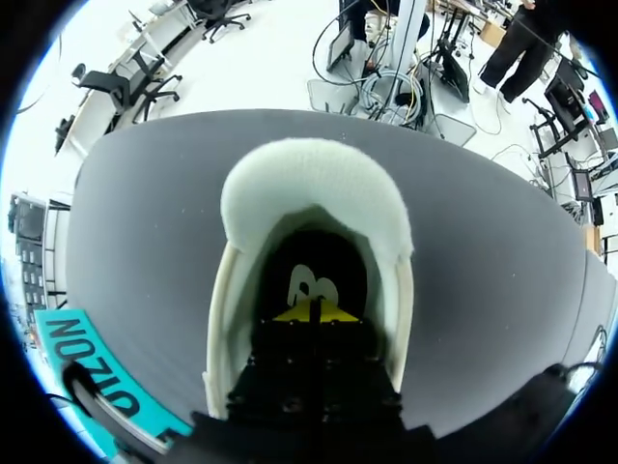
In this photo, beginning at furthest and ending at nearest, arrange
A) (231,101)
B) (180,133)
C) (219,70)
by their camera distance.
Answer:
(219,70), (231,101), (180,133)

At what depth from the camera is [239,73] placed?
1.185m

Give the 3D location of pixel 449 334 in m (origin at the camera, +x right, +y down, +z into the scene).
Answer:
(0.115, 0.089, 0.124)

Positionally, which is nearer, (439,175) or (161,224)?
(439,175)

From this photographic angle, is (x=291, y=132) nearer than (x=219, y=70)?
Yes

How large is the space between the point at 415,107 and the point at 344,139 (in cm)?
85.9

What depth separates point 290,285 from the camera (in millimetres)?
111

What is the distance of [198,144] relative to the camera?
180 mm

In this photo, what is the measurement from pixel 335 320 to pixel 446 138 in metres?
0.956

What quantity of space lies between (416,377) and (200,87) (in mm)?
2013

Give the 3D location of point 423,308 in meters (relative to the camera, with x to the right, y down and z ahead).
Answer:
(0.086, 0.062, 0.131)

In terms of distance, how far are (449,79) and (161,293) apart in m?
1.143

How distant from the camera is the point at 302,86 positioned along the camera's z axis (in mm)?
1063

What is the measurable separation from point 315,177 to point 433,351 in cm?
16.5

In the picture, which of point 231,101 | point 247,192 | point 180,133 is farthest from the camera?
point 231,101

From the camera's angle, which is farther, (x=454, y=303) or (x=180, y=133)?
(x=180, y=133)

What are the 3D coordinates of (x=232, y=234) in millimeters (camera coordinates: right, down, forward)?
(-32, 3, 78)

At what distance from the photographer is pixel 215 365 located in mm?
67

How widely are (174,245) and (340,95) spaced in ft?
2.730

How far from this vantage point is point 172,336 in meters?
0.151

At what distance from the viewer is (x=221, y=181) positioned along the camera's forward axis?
16.7 cm

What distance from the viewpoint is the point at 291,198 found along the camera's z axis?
0.249 feet

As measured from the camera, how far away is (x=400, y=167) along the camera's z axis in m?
0.150
